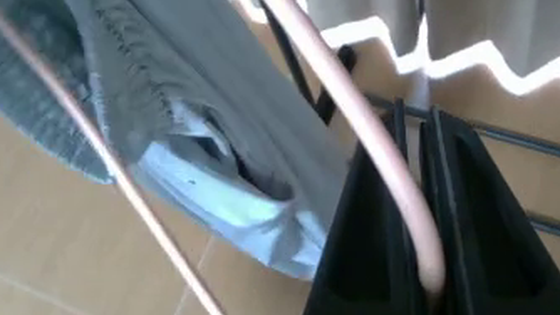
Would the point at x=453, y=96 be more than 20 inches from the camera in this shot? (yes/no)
Yes
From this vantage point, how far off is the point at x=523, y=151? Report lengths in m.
Approx. 1.026 metres
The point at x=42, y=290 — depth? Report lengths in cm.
Approx. 127.9 centimetres
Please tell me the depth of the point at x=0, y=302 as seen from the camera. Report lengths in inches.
Approx. 51.4 inches
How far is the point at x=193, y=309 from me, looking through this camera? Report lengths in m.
Approx. 1.153 metres
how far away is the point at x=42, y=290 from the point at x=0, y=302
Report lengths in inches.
Approx. 4.0 inches
